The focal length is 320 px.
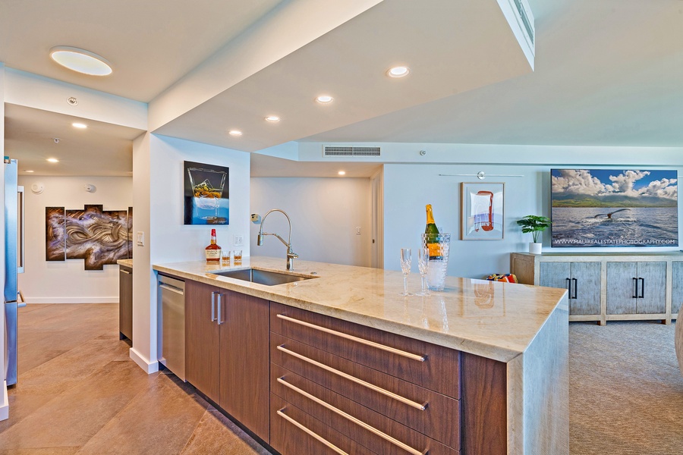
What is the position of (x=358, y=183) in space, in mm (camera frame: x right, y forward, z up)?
(295, 5602, 754)

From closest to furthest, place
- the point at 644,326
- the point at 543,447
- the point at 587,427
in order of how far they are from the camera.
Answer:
the point at 543,447
the point at 587,427
the point at 644,326

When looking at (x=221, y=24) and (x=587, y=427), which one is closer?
(x=221, y=24)

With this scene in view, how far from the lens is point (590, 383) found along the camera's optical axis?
2480 mm

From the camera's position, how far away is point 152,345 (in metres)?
2.65

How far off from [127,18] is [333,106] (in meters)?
1.14

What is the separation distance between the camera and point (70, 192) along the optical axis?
5082 mm

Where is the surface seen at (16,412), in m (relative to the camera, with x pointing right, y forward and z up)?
(-2.08, 2.07, -1.18)

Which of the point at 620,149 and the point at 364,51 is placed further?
the point at 620,149

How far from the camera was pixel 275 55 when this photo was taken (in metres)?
1.52

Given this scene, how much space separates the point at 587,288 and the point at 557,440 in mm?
3716

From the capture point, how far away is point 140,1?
146 cm

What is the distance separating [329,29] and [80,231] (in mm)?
5618

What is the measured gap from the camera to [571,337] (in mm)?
3564

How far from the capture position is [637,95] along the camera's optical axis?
2.77 metres

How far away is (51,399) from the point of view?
7.33ft

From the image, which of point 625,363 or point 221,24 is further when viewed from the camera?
point 625,363

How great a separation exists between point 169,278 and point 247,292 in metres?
1.15

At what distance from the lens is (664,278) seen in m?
4.13

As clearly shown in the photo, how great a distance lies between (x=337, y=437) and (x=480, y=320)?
0.72 m

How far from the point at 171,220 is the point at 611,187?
5.48m

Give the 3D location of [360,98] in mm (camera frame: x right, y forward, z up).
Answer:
(116, 1951, 779)

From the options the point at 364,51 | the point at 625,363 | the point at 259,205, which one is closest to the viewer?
the point at 364,51
